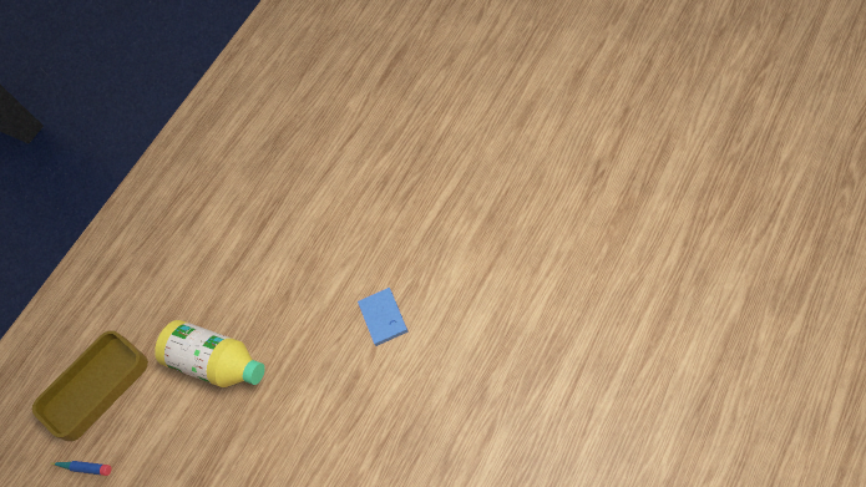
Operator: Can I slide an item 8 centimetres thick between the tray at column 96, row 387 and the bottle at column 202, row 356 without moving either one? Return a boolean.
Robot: False
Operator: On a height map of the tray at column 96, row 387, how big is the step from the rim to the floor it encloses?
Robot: Around 2 centimetres.
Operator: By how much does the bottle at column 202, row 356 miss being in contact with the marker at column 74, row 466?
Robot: Around 14 centimetres.
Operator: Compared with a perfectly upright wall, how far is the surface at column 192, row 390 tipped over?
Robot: Around 90°.
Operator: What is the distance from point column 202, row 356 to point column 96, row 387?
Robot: Around 19 centimetres.
